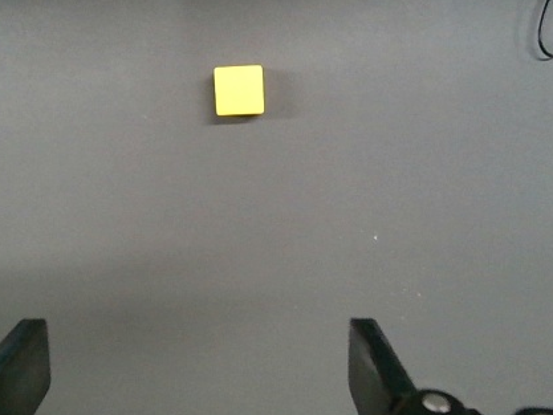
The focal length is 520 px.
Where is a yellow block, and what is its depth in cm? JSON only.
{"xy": [240, 97], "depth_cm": 53.4}
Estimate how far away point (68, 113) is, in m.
0.600
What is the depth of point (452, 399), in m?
0.104
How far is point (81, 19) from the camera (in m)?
0.587
